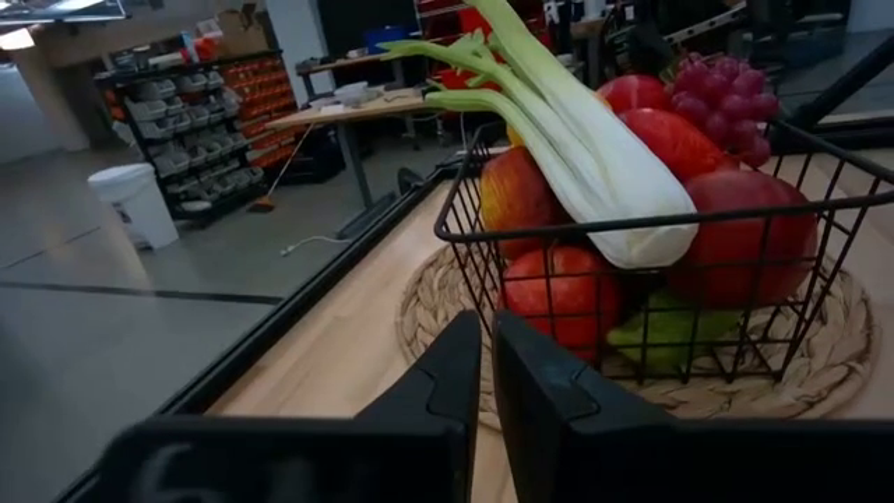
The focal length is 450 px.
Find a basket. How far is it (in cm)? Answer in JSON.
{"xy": [734, 355], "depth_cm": 28.8}
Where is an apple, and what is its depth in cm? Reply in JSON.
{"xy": [584, 294], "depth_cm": 26.7}
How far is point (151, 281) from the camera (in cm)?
294.6
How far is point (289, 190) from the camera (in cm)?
425.2
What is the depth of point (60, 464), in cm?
160.0
